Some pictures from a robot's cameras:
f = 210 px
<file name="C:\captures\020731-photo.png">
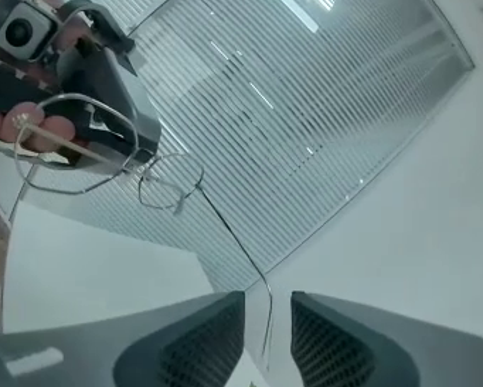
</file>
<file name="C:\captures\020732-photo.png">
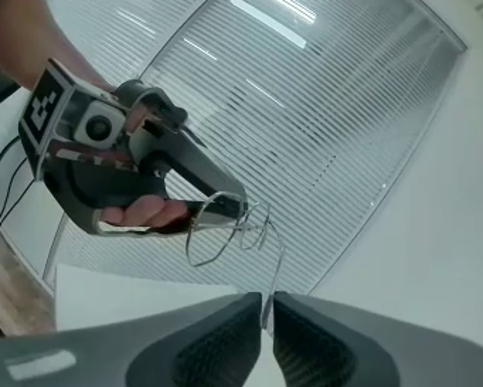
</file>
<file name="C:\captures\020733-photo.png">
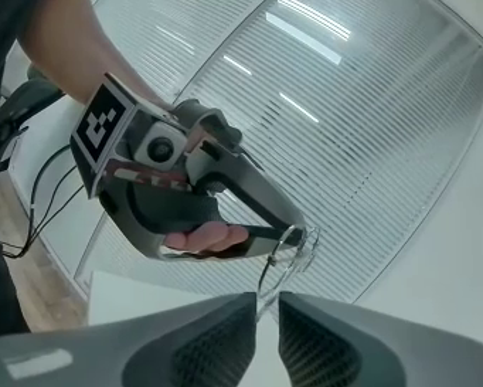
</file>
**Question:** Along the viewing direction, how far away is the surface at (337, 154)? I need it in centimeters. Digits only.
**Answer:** 73.2

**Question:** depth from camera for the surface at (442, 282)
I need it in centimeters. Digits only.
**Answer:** 46.3

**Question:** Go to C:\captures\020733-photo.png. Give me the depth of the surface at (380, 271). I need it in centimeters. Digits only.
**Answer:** 67.2

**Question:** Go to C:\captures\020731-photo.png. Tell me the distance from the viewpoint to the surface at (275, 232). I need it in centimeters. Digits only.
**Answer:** 79.5

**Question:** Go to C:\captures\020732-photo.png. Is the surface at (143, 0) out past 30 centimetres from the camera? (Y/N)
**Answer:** Y

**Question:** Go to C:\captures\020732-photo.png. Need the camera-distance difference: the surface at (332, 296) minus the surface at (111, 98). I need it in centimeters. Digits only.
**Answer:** 57.2

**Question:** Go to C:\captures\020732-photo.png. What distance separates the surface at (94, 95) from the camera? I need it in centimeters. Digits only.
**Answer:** 11.1

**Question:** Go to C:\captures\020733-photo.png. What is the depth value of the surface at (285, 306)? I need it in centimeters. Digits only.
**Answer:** 9.0

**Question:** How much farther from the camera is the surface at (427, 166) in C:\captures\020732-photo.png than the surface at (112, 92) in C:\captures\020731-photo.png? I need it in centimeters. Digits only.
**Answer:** 50.5

